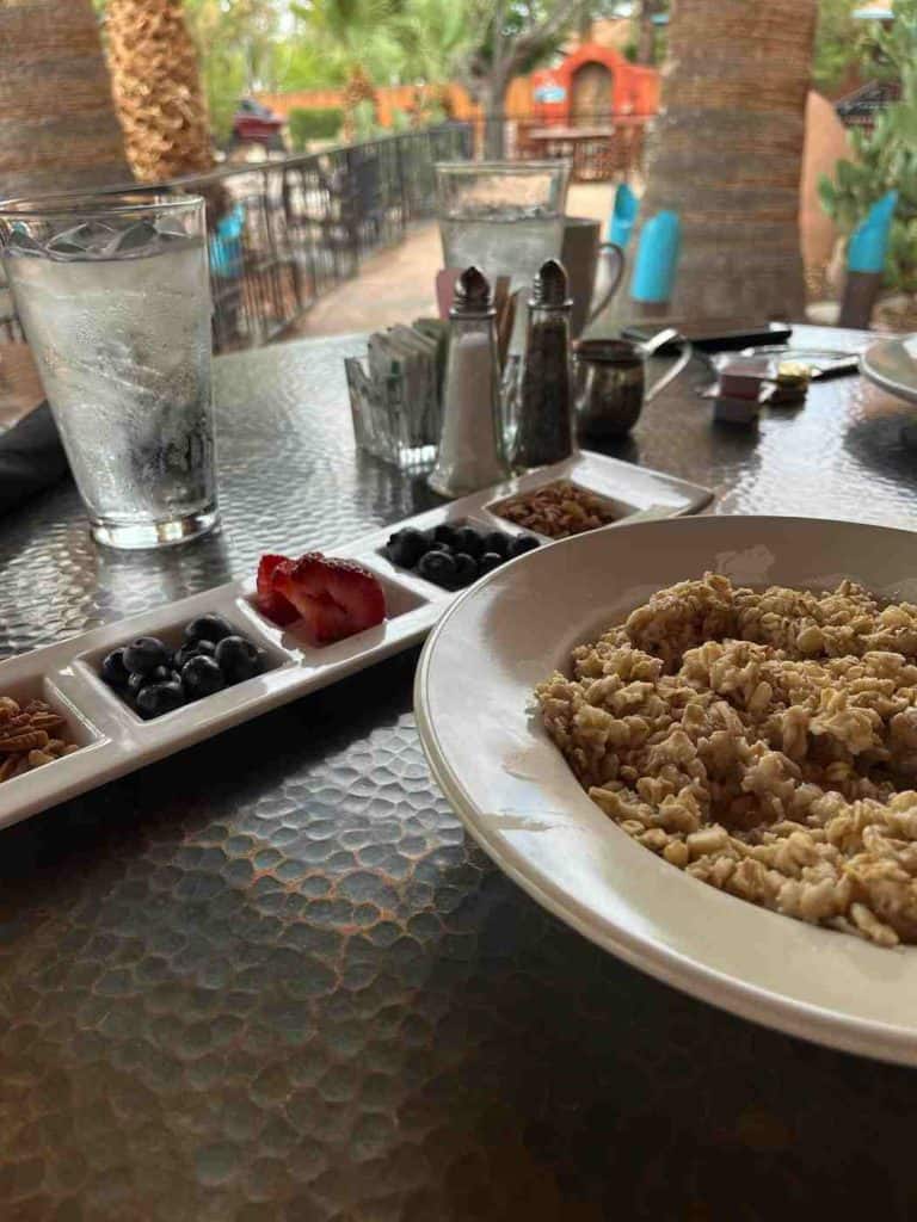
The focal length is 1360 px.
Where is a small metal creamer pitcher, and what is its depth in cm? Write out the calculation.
Position in the image: (619, 383)
Edges: (576, 425), (674, 328)
Span in pixels = √((674 − 576)² + (425 − 328)²) = 138 px
Physical span ≈ 7.9 cm
Depth = focal length × physical span / span in pixels = 1360 × 7.9 / 138 = 77.9 cm
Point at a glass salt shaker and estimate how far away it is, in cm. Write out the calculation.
Position in the image: (469, 395)
Edges: (465, 495), (474, 267)
Span in pixels = √((474 − 465)² + (495 − 267)²) = 228 px
Physical span ≈ 11.6 cm
Depth = focal length × physical span / span in pixels = 1360 × 11.6 / 228 = 69.2 cm
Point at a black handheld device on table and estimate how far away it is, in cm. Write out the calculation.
Position in the image: (712, 334)
Edges: (621, 333), (792, 334)
Span in pixels = √((792 − 621)² + (334 − 333)²) = 171 px
Physical span ≈ 11.6 cm
Depth = focal length × physical span / span in pixels = 1360 × 11.6 / 171 = 92.3 cm
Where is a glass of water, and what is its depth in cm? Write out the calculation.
Position in the image: (502, 215)
Edges: (438, 214), (562, 216)
Span in pixels = √((562 − 438)² + (216 − 214)²) = 124 px
Physical span ≈ 7.4 cm
Depth = focal length × physical span / span in pixels = 1360 × 7.4 / 124 = 81.2 cm
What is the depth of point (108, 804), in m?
0.496
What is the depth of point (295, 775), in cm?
51.0
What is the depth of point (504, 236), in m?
0.803
